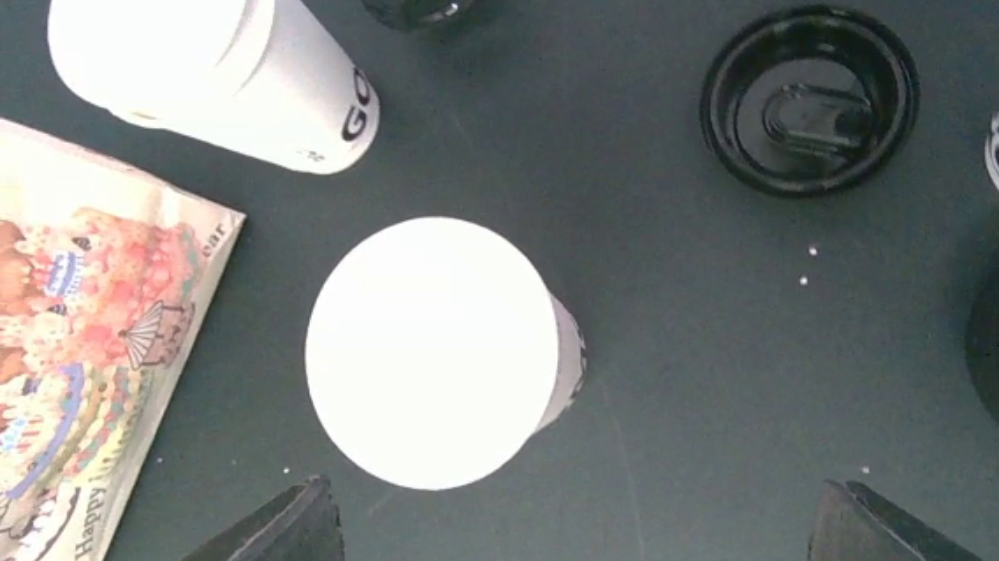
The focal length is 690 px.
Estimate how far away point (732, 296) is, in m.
0.309
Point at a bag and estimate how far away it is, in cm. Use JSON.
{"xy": [111, 254], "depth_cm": 29.9}
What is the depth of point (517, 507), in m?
0.318
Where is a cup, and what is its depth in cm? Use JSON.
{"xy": [178, 30], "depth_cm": 24.7}
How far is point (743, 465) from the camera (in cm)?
29.8
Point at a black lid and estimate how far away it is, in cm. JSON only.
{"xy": [811, 92], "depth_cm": 31.3}
